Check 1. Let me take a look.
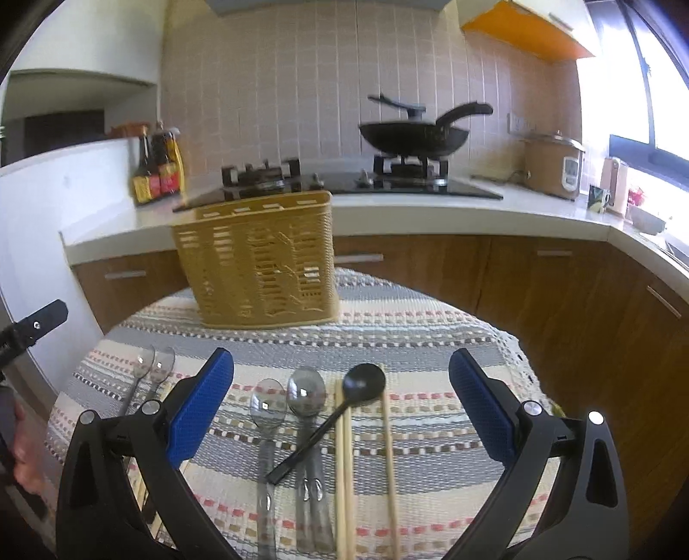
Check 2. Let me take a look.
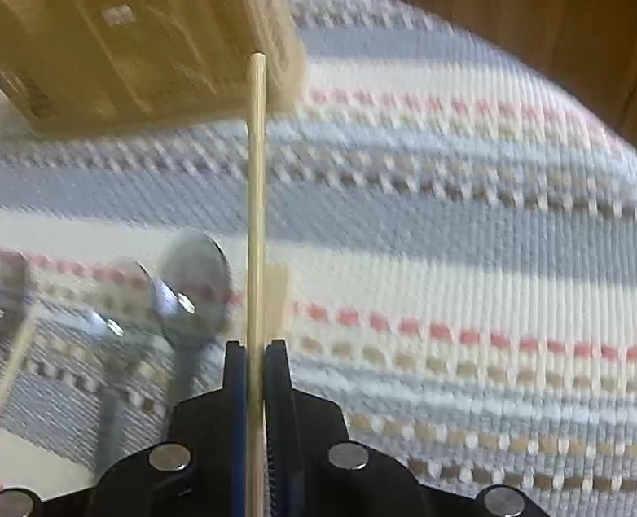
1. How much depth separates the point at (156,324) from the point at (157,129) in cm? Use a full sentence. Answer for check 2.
Depth-wise, the point at (157,129) exceeds the point at (156,324) by 5.9 cm.
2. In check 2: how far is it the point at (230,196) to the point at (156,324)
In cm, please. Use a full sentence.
In the real scene, the point at (230,196) and the point at (156,324) are separated by 7.9 cm, point to point.
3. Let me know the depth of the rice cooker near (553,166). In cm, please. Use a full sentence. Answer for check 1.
From where the picture was taken, the rice cooker near (553,166) is about 67.9 cm away.
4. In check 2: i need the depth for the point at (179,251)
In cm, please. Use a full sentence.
The distance between the lens and the point at (179,251) is 25.1 cm.
